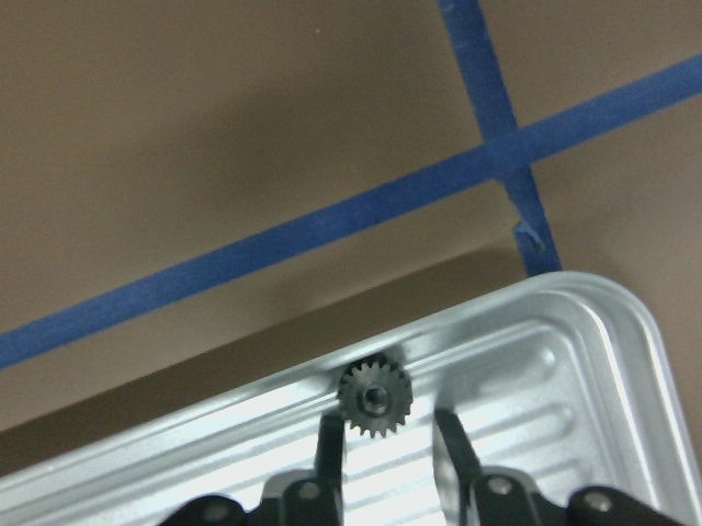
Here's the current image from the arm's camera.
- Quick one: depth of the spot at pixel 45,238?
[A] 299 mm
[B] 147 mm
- B
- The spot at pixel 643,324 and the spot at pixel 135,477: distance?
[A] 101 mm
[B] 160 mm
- B
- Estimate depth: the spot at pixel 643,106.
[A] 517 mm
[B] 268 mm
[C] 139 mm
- C
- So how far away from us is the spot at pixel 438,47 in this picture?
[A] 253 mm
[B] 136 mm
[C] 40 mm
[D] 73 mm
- B
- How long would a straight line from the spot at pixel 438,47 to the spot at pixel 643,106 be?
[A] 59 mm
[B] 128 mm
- A
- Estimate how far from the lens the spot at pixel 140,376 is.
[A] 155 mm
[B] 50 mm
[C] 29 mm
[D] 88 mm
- A
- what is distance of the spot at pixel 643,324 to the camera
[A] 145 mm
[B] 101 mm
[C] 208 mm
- A
